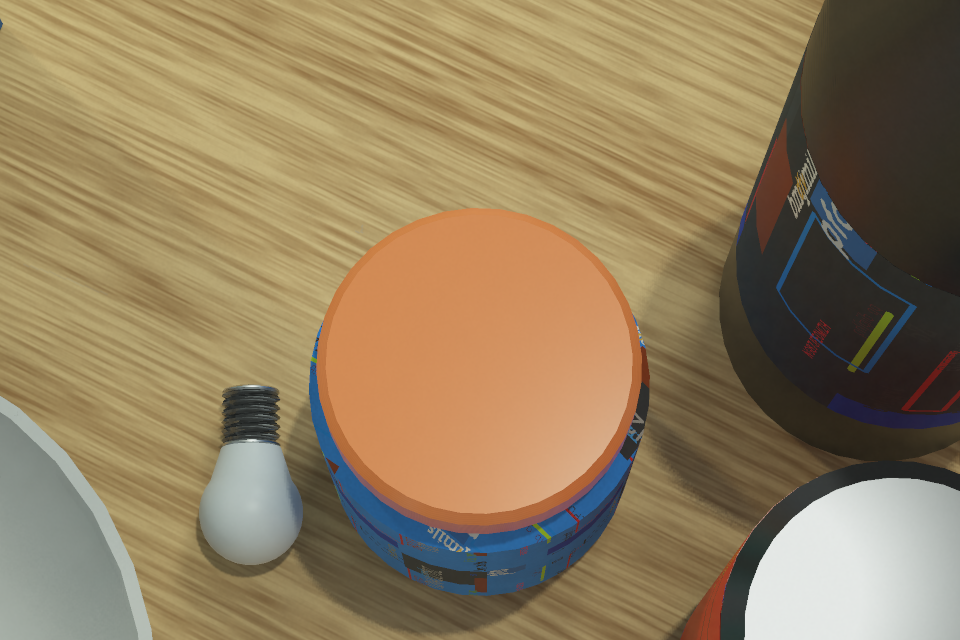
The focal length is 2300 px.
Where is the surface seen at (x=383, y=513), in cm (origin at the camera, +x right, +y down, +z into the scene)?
(-2.0, 4.0, 47.0)

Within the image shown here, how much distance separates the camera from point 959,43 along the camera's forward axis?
0.349m

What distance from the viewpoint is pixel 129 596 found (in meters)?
0.495

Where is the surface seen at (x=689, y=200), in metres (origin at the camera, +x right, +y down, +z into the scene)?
(0.052, -0.029, 0.566)

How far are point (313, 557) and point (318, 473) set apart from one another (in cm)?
2.0

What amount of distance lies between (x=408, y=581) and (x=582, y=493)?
0.095 metres

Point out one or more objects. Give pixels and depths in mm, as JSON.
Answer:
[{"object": "bulb", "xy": [250, 482], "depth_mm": 526}]

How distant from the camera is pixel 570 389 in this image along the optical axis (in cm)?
45.7

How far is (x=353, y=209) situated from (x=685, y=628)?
0.430 ft

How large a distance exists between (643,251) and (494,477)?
126mm

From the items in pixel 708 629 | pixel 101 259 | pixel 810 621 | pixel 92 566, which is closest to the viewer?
pixel 810 621

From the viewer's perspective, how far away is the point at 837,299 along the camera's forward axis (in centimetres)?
44.4

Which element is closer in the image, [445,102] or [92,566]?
[92,566]

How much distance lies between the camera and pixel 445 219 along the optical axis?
46.6 centimetres

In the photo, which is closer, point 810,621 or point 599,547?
point 810,621

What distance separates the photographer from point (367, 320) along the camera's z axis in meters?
0.461

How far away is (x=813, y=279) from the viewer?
44.8 cm

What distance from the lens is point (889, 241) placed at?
0.399 m
